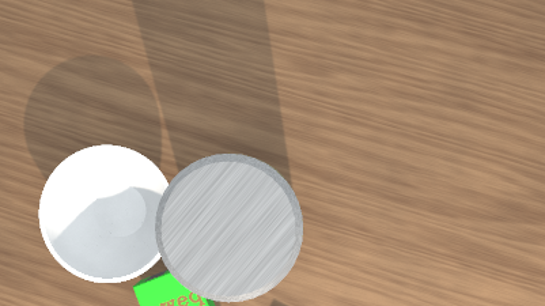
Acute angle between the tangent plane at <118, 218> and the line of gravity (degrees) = 90
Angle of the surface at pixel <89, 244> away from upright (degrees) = 46
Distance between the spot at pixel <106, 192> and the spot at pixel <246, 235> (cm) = 15
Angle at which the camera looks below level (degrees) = 88
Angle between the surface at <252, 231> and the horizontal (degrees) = 0
